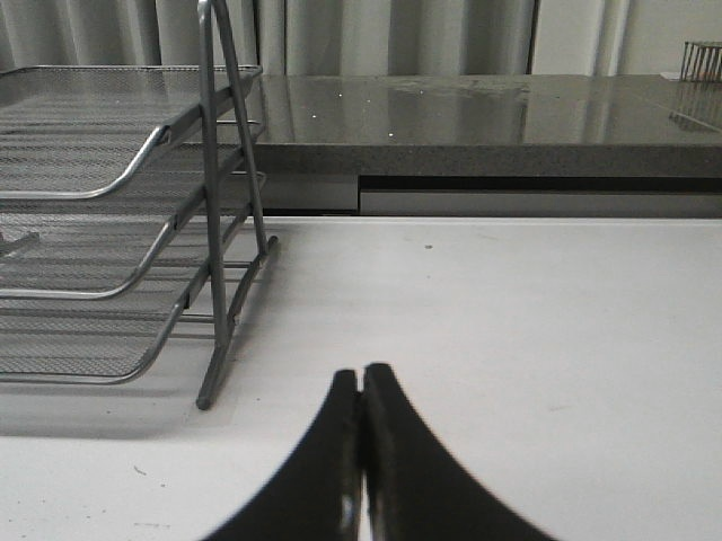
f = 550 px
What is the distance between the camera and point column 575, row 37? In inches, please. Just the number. 45.5
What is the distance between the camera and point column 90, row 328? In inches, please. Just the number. 18.4
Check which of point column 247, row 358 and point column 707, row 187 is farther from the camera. point column 707, row 187
